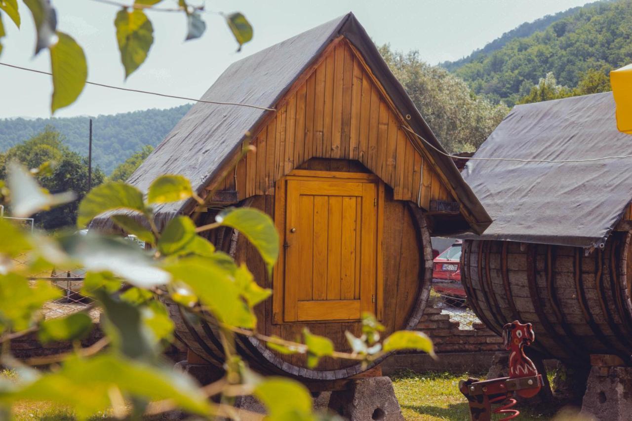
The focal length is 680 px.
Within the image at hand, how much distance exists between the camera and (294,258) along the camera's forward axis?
609cm

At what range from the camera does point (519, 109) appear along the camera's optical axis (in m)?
10.1

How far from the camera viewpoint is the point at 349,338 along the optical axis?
0.91 metres

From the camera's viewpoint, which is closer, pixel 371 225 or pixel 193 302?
pixel 193 302

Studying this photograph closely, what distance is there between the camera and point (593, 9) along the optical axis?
79.4 meters

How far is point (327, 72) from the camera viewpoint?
6156 mm

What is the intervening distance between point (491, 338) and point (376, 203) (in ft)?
14.9

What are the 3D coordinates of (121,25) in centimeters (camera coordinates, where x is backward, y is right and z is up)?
(-94, -27, 25)

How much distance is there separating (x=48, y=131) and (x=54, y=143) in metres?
2.23

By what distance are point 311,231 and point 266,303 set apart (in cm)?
76

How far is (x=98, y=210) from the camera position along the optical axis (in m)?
0.85

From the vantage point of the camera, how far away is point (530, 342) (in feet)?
19.4

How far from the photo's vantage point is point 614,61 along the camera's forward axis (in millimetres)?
60781

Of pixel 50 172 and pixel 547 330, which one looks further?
pixel 547 330

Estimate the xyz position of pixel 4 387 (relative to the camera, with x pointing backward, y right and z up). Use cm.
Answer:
(-44, -20, -11)

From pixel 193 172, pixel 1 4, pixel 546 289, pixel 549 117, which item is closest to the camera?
pixel 1 4

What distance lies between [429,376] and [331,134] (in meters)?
4.78

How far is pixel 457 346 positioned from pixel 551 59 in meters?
63.1

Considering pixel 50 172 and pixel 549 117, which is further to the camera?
pixel 549 117

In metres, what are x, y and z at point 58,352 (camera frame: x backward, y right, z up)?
(-7.99, -3.01, -1.66)

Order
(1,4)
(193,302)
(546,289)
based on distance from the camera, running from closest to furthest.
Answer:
(193,302)
(1,4)
(546,289)

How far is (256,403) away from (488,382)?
2.11 meters

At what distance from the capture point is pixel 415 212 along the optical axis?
6684 mm
